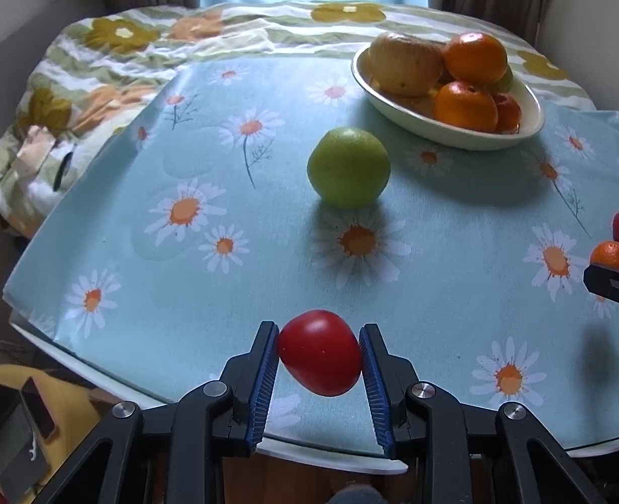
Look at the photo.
Estimate the true distance between the spot at pixel x=223, y=231 and the spot at pixel x=184, y=225. I need it in cm. 3.4
How far into the scene is the spot at pixel x=167, y=390, counting from the camera, in cm? 15.5
depth of the spot at pixel x=223, y=231
I need it in cm. 21.0
Determine the distance from the spot at pixel x=410, y=331 to the spot at pixel x=549, y=211. I need it in cm. 16.4
depth from camera for the spot at pixel x=168, y=22
I need it in cm. 93.7
is the spot at pixel x=410, y=331 further away than 40 cm from cam no
How far away from the viewer does the spot at pixel x=510, y=356 sit, in cm? 14.9
